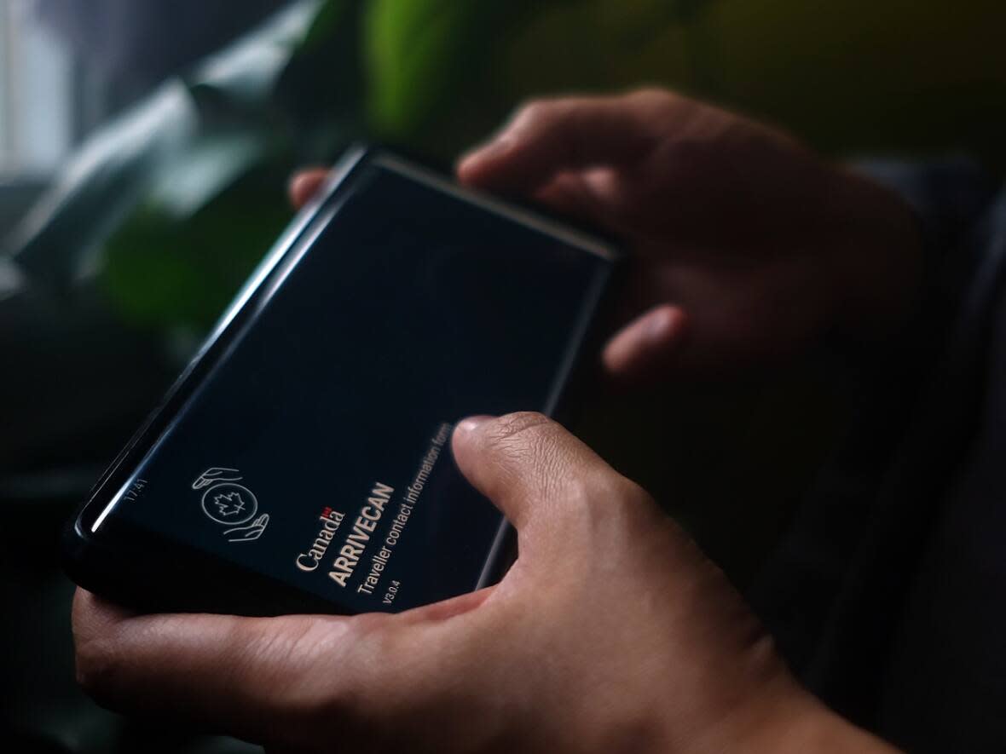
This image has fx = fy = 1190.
width of the black smartphone seen at x=349, y=408, in cm? Answer: Roughly 8.7 cm.
Report the depth value at the black smartphone seen at x=349, y=408. Report lengths in cm. Answer: Roughly 27.3 cm.
